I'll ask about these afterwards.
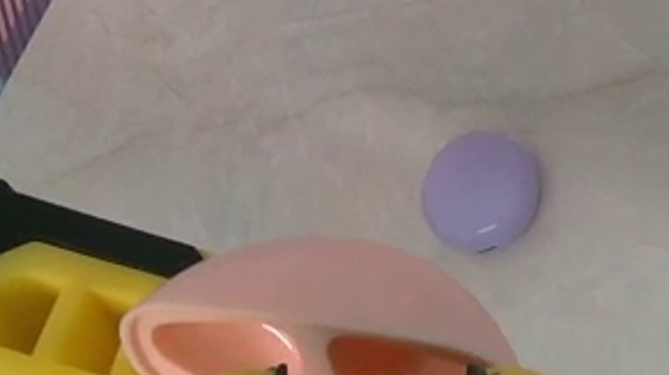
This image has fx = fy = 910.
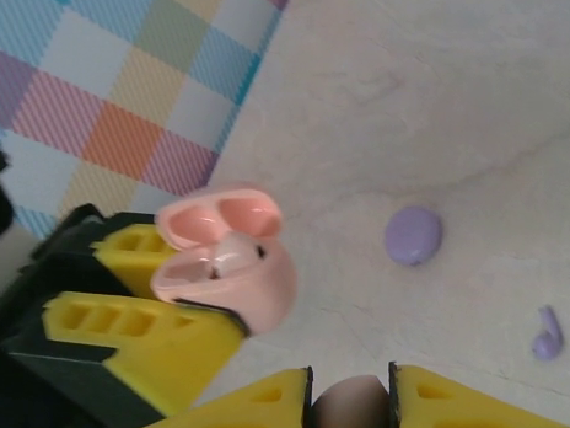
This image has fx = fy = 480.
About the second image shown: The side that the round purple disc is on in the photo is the right.
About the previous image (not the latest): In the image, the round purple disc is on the right.
